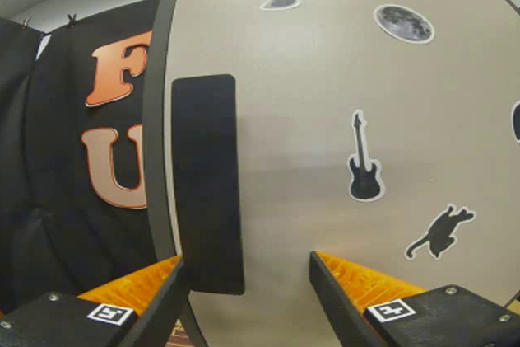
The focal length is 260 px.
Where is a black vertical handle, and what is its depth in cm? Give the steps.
Pixel: (207, 183)
Edge pixels: (174, 187), (239, 184)
Span in pixels = sqrt((239 - 174)^2 + (187 - 184)^2) = 65 px
Physical span: about 3.3 cm
Distance from the camera = focal length * physical span / span in pixels = 260 * 3.3 / 65 = 13.2 cm
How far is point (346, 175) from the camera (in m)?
0.143
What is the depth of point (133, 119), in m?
0.633
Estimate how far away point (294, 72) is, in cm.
15.0
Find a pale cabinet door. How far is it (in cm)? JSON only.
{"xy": [377, 183], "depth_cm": 14.1}
